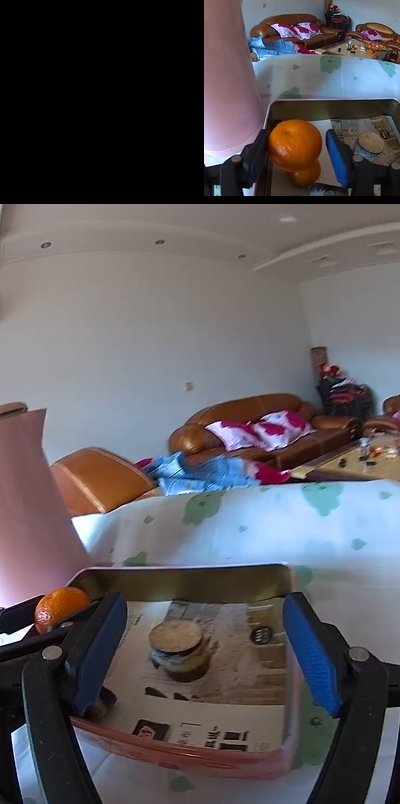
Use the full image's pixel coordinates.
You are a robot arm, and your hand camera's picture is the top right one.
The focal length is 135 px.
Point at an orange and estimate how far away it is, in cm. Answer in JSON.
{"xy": [295, 143], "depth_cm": 9.3}
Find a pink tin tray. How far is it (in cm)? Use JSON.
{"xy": [335, 101], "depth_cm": 17.8}
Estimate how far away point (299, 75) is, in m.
0.248
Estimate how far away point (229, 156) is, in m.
0.157
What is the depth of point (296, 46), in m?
1.400
